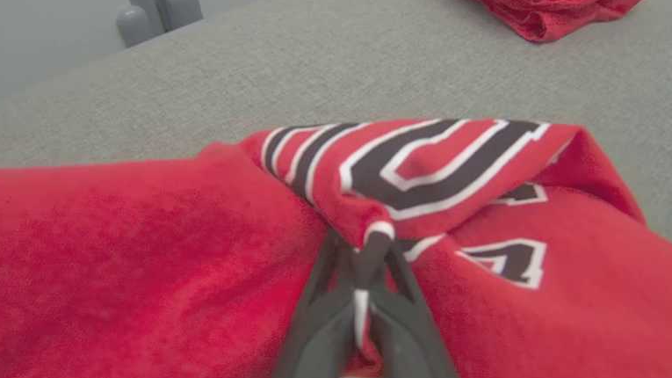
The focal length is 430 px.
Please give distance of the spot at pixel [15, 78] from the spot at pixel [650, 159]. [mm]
596
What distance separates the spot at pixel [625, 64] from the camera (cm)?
27.2
